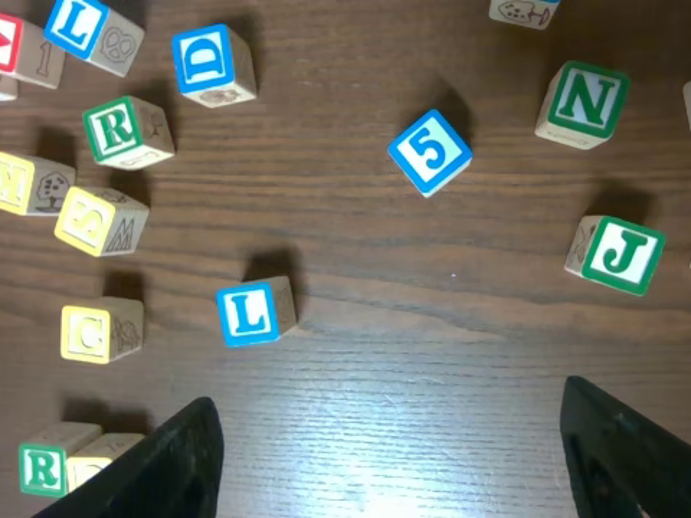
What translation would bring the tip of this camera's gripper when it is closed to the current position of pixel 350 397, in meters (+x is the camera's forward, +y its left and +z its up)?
(0.173, 0.003, -0.045)

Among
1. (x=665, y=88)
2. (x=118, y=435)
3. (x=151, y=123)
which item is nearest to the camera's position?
(x=665, y=88)

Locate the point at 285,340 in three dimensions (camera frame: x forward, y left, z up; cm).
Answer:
(27.3, 3.4, -4.7)

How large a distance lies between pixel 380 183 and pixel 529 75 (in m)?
0.094

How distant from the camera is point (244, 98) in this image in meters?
0.260

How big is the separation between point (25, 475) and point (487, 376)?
27.1 cm

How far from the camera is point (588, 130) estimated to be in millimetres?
201

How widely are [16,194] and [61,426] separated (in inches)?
5.64

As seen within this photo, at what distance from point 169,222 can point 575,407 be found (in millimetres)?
250

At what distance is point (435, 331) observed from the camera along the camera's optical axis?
254 millimetres

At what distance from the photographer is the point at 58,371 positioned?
307 mm

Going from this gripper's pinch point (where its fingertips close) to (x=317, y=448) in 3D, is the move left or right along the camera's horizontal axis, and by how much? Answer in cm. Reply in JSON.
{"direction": "left", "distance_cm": 2.2}

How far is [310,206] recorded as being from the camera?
0.263 meters

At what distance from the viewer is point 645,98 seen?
22.2cm

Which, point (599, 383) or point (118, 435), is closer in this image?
point (599, 383)

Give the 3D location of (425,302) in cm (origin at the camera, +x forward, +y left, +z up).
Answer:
(25.4, -4.4, -2.4)

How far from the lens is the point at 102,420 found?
30.4 cm

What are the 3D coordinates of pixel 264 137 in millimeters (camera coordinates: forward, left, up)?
(266, 45, 68)

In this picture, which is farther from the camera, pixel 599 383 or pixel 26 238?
pixel 26 238

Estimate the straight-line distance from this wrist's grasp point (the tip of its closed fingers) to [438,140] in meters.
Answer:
0.156

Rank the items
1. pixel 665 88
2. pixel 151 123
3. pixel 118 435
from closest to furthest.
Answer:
pixel 665 88 < pixel 151 123 < pixel 118 435

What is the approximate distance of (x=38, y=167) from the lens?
26.6 cm

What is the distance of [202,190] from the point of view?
0.276m

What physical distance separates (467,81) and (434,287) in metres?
0.110

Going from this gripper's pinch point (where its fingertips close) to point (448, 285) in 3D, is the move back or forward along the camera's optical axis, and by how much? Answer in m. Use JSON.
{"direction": "forward", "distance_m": 0.156}

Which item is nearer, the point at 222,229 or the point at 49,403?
the point at 222,229

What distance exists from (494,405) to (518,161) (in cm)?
13.2
